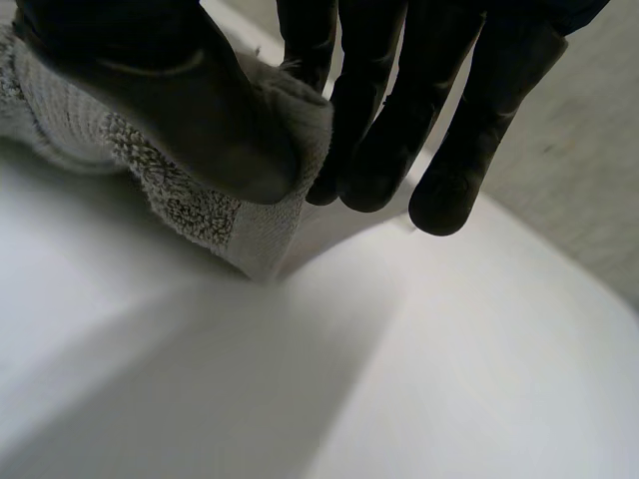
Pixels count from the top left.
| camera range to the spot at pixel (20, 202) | 168 millimeters. |
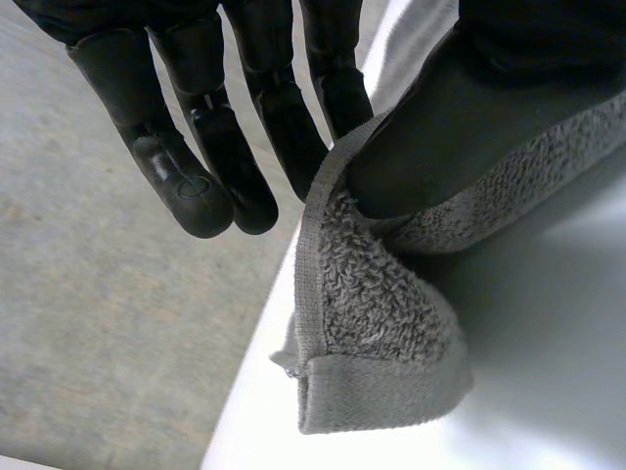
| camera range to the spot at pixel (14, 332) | 553 millimeters. |
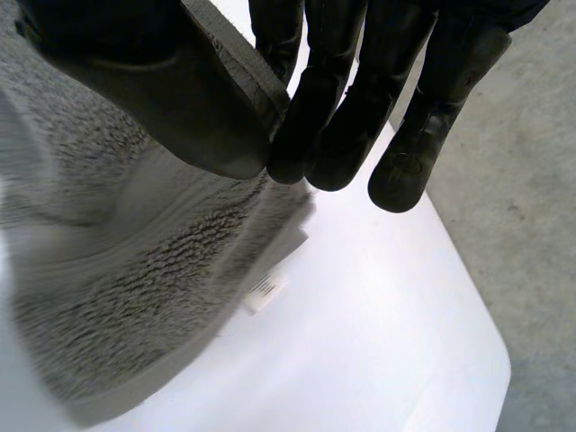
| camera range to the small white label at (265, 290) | 298 millimeters. |
